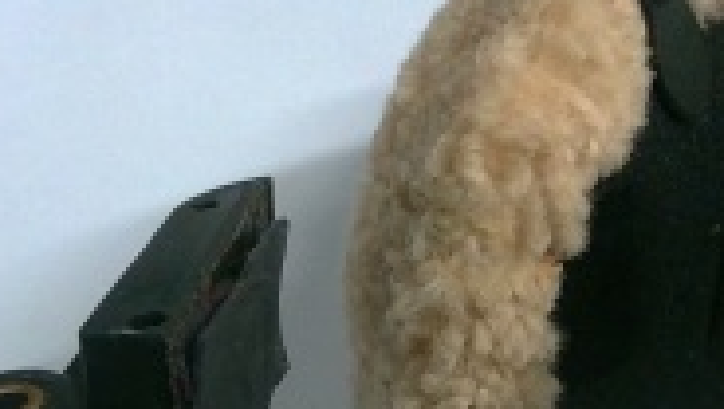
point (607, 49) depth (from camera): 11.1cm
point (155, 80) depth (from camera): 20.9cm
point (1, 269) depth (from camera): 16.7cm
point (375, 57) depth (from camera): 23.4cm
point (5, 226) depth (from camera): 17.3cm
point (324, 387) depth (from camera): 16.6cm
